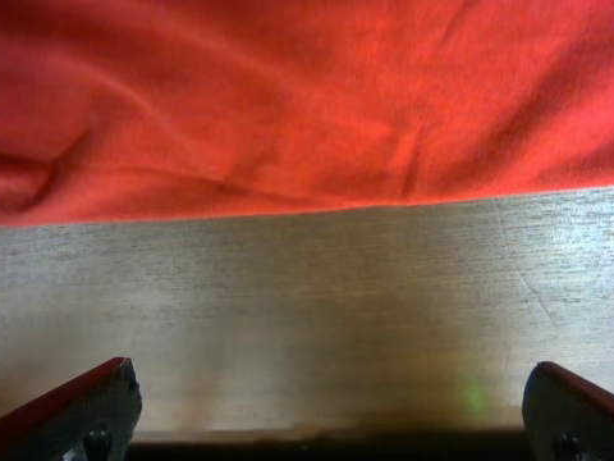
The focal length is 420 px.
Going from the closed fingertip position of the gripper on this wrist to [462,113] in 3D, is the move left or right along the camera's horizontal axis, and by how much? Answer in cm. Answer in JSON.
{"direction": "right", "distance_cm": 5.4}

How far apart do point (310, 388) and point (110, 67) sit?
0.681ft

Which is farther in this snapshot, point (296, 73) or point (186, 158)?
point (186, 158)

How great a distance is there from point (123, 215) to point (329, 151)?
0.108 m

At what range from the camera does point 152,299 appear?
24.1 cm

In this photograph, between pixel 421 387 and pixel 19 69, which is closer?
pixel 19 69

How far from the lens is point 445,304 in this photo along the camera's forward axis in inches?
8.25

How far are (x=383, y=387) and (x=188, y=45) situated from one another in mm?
212

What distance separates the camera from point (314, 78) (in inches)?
6.22

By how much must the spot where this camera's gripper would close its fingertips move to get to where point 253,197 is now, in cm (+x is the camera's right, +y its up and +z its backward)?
(-2.9, 4.9, -9.5)

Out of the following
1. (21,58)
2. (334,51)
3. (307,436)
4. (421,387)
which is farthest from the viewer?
(307,436)

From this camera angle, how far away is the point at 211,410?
29.5 cm

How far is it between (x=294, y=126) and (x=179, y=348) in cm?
16.6

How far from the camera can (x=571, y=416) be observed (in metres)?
0.075

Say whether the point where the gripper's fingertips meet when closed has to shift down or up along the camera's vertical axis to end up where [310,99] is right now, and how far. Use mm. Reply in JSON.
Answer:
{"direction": "up", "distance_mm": 86}

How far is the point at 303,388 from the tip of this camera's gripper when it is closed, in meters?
0.183

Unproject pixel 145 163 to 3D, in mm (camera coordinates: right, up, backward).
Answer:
(-72, 30, -190)

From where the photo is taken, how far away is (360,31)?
146mm

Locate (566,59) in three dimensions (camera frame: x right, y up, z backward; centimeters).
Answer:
(9.1, 6.0, -13.9)

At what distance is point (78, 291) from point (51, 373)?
0.309ft

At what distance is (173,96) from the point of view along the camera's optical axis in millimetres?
171

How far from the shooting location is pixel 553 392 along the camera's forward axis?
0.266 feet

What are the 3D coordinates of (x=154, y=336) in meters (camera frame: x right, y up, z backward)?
(-0.093, -0.065, -0.259)

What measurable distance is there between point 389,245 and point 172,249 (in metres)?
0.111

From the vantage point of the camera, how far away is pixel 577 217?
0.172 meters

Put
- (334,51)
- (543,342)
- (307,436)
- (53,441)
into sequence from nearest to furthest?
(53,441), (334,51), (543,342), (307,436)

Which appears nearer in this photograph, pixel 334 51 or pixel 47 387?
pixel 334 51
